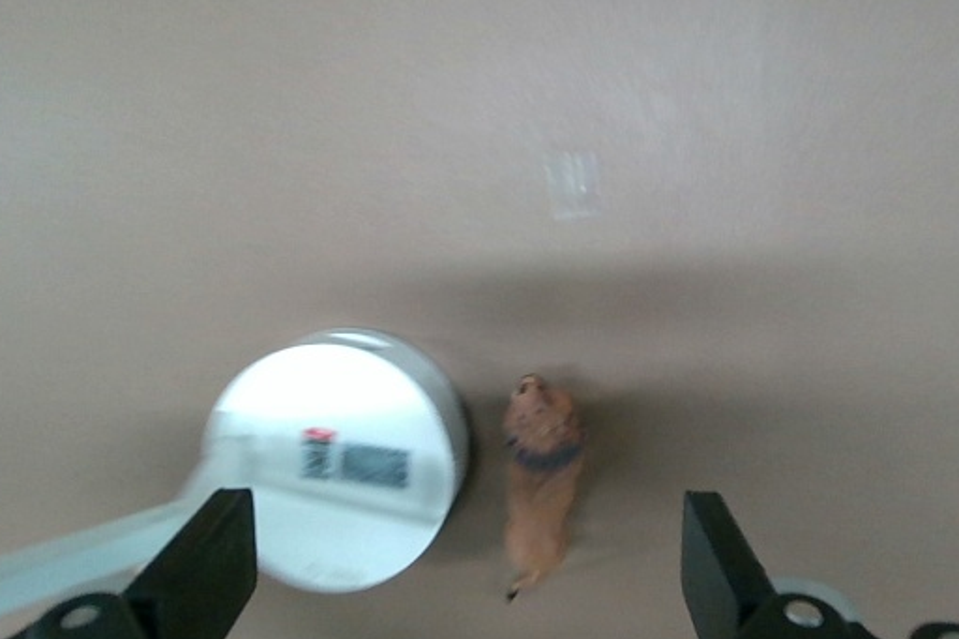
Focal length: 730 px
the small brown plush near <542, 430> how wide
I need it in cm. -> 2.8
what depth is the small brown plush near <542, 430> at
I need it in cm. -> 28.1
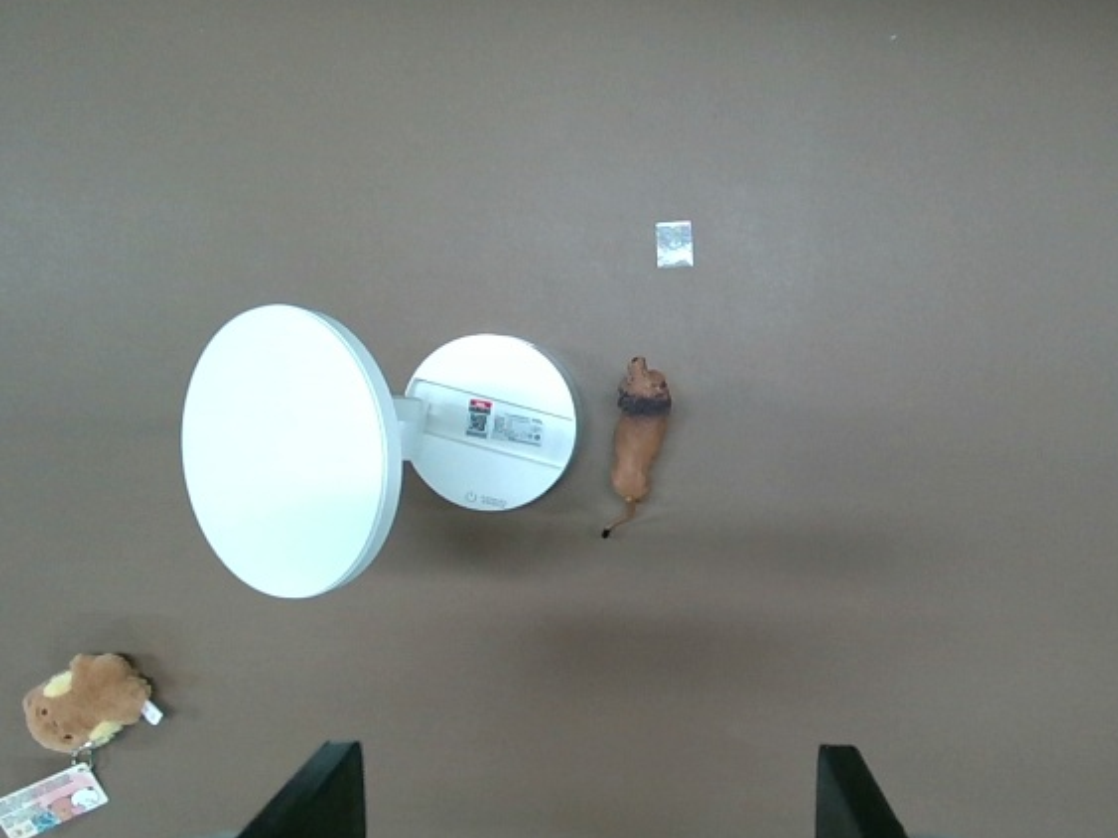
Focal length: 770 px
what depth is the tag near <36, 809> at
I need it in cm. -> 58.7
